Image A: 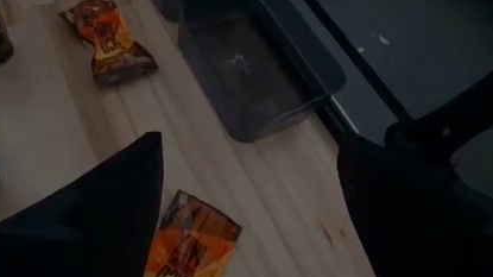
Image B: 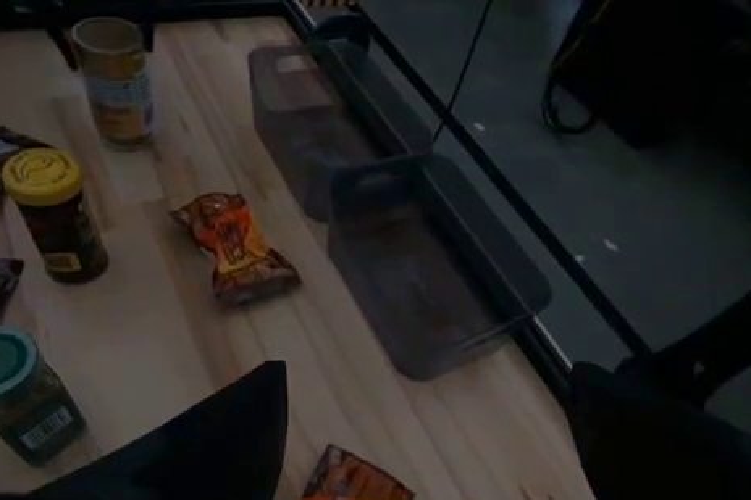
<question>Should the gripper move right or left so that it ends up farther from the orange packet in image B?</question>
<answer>right</answer>
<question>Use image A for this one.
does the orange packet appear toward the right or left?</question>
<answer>left</answer>
